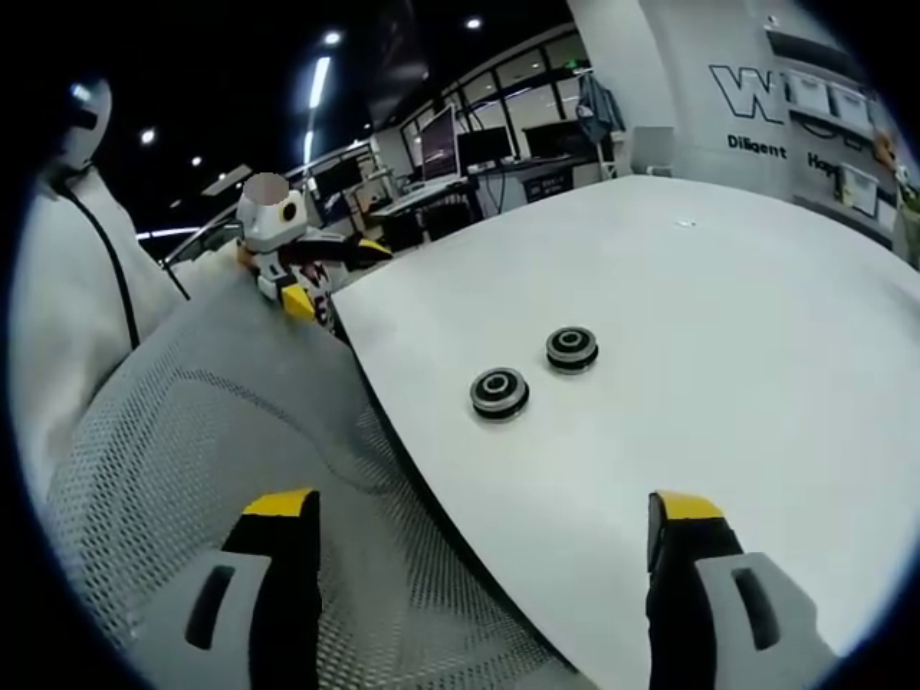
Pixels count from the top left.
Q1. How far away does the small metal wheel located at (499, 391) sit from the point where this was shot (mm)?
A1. 216 mm.

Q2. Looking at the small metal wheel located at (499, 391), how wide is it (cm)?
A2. 4.2 cm.

